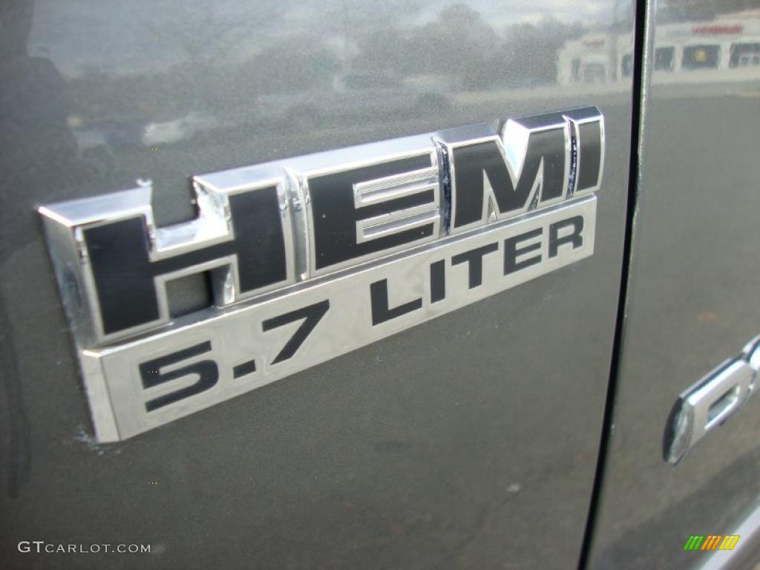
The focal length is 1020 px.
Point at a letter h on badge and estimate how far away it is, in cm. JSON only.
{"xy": [158, 257], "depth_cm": 22.0}
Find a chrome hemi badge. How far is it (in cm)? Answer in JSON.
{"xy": [313, 259], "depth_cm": 24.1}
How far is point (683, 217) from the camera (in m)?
0.337
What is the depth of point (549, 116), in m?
0.286
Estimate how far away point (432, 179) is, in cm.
25.9
